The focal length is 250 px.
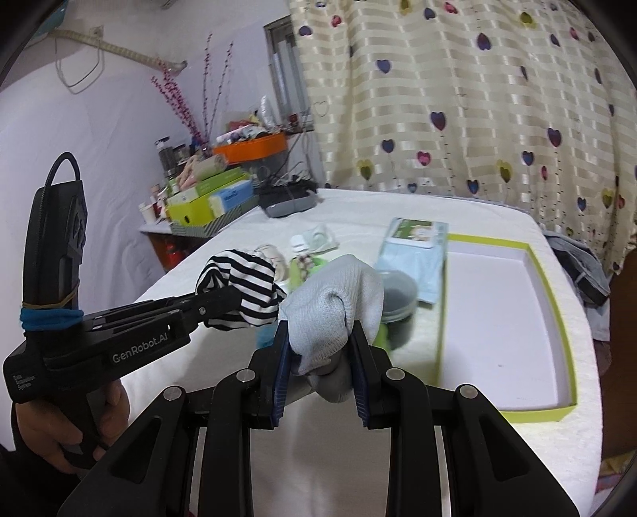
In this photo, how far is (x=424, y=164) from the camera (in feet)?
2.230

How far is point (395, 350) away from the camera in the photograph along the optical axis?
9.34 inches

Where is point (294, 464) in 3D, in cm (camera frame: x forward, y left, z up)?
(15.4, 1.9, -16.5)

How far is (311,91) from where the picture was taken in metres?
0.608

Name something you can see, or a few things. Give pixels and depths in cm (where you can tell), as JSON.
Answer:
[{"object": "grey sock", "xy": [333, 306], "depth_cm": 10.2}, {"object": "shallow green-edged box", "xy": [553, 294]}, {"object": "wipes pack", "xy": [418, 238], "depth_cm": 28.1}]

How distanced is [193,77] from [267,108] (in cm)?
48.2

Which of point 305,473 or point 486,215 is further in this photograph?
point 486,215

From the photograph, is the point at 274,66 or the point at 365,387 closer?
the point at 365,387

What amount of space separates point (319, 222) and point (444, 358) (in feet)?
1.292

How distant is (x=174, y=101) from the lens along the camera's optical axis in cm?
82.4

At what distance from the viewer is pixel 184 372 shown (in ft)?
0.819

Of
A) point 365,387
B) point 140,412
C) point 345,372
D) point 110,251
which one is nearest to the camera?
point 365,387

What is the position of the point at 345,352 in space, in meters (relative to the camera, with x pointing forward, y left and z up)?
(0.102, -0.012, -0.038)

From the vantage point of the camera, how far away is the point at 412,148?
662 mm

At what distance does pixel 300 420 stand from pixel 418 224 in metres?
0.287

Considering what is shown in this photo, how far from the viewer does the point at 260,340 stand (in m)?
0.253

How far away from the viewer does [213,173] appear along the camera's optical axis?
0.745 metres

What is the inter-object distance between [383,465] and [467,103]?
0.796 meters
